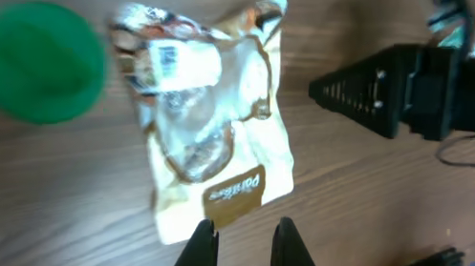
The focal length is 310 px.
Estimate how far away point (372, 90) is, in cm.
23.1
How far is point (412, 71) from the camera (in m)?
0.210
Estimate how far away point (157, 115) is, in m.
0.251
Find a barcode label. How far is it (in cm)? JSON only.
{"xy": [166, 51], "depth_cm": 22.6}
